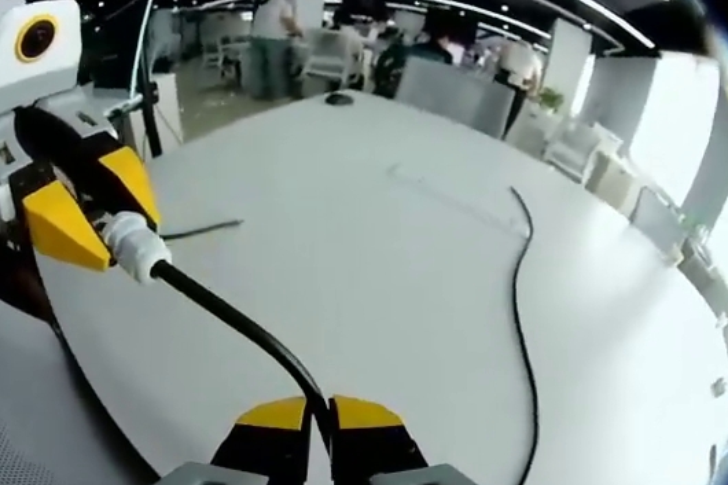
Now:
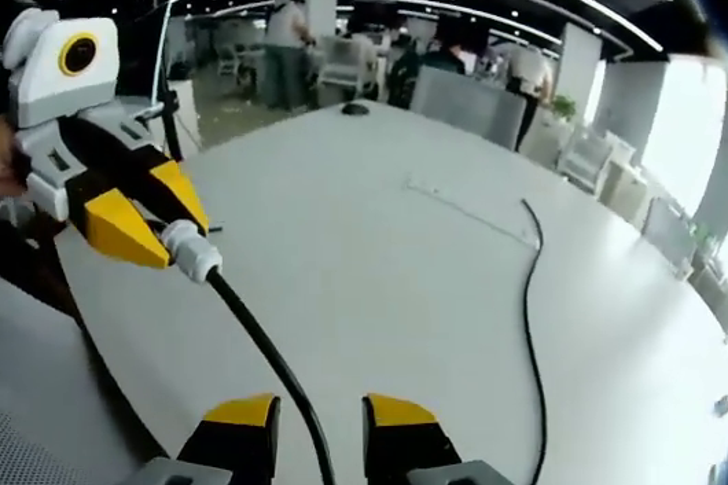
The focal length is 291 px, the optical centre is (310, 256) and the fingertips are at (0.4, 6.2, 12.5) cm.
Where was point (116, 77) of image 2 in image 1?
[77, 63]
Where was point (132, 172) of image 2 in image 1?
[83, 162]
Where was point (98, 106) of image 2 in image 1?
[57, 94]
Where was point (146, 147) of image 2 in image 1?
[100, 134]
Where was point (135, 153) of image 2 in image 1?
[87, 141]
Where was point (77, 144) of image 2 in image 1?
[28, 136]
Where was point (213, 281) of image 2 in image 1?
[168, 278]
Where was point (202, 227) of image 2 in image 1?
[152, 219]
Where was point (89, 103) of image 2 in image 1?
[48, 92]
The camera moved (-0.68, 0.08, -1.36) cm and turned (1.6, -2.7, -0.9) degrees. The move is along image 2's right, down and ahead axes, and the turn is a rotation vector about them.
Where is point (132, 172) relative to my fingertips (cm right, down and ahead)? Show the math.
Same point in image 1: (83, 162)
Lens distortion: too large to triangulate
Depth ≈ 13.9 cm
Right of the camera ≈ -10.1 cm
Down from the camera ≈ -4.8 cm
From the fingertips = (right, down, depth) − fingertips = (-10.1, -4.8, 13.9) − (0.4, 6.2, 12.5) = (-10.5, -11.0, 1.4) cm
Would closing now pinch that exact spot? no
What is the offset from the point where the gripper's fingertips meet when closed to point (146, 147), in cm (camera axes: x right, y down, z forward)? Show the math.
Same point in image 1: (100, 134)
Lens distortion: too large to triangulate
Depth ≈ 14.8 cm
Right of the camera ≈ -10.0 cm
Down from the camera ≈ -6.6 cm
From the fingertips = (right, down, depth) − fingertips = (-10.0, -6.6, 14.8) − (0.4, 6.2, 12.5) = (-10.4, -12.8, 2.3) cm
Would closing now pinch that exact spot? no
